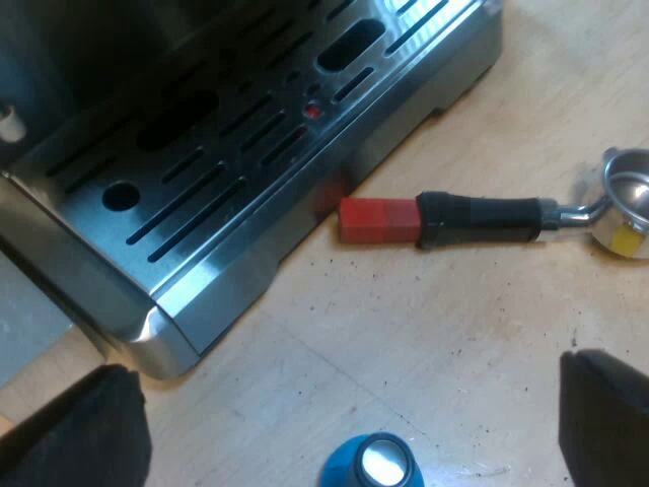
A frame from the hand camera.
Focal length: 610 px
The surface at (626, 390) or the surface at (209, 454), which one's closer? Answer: surface at (626, 390)
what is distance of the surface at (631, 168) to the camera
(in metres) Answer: 0.368
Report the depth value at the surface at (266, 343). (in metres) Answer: 0.338
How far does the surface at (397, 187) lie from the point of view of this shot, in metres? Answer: 0.392
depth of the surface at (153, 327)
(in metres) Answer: 0.287
